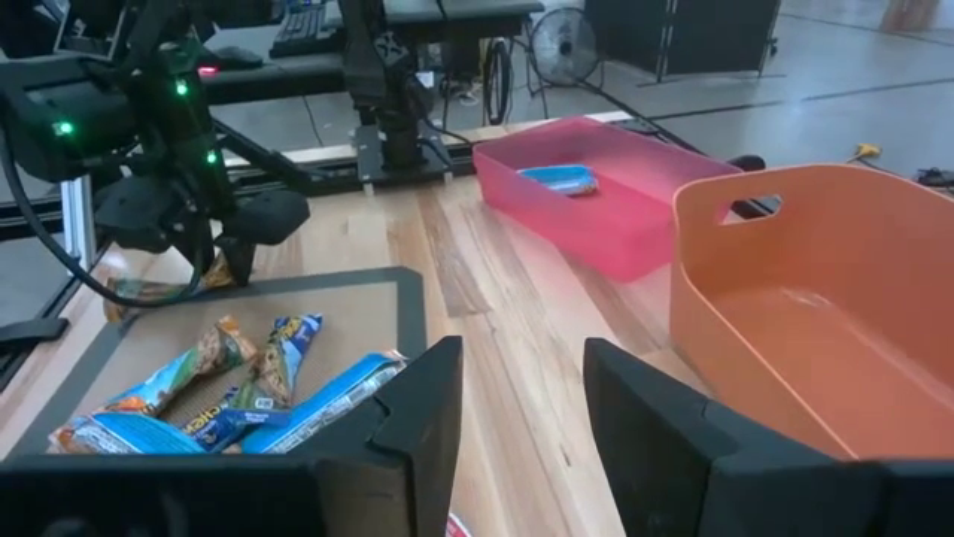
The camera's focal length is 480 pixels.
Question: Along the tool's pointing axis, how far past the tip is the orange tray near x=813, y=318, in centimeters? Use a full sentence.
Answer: Looking down the gripper's axis, the fingertips are behind the orange tray near x=813, y=318 by 26.9 cm.

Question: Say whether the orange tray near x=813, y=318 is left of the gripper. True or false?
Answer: False

